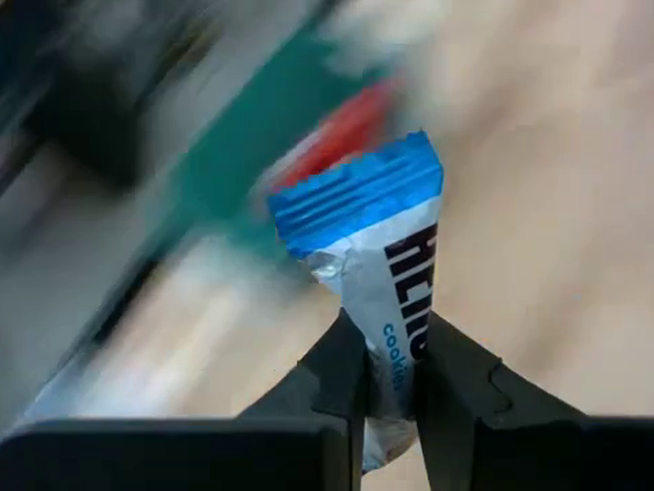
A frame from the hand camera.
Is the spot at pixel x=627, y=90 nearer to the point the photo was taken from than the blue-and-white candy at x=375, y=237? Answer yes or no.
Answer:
no
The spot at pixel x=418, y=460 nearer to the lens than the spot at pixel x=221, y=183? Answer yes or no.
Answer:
yes
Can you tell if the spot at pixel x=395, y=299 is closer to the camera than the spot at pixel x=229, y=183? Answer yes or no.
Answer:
yes
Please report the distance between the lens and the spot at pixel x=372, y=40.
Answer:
roughly 0.454 m
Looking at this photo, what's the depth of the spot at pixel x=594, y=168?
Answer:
roughly 0.271 m
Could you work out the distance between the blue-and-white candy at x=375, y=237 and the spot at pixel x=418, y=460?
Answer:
roughly 0.214 m
